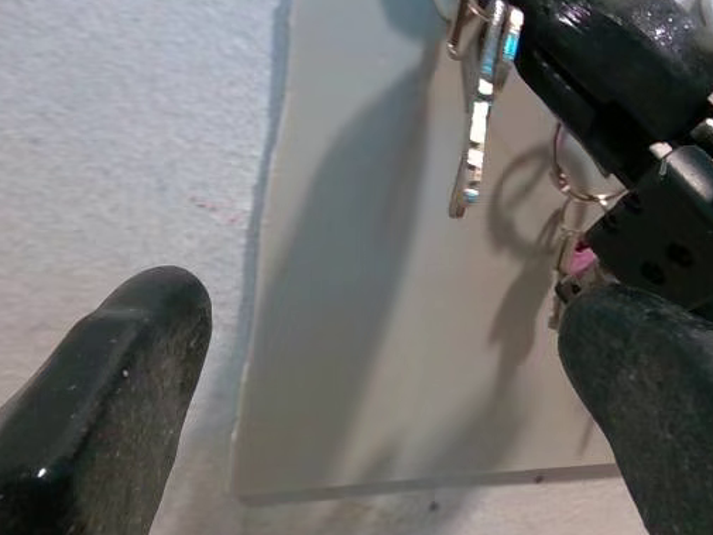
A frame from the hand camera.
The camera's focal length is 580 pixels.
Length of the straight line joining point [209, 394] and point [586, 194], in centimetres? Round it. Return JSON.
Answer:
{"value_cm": 15}
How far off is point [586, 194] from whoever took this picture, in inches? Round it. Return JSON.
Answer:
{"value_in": 8}
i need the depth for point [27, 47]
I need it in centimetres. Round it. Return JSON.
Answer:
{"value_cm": 15}
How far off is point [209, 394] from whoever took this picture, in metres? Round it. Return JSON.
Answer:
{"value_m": 0.20}
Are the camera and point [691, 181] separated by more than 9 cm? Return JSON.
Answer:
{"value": true}
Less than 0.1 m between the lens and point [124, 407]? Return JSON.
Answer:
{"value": true}
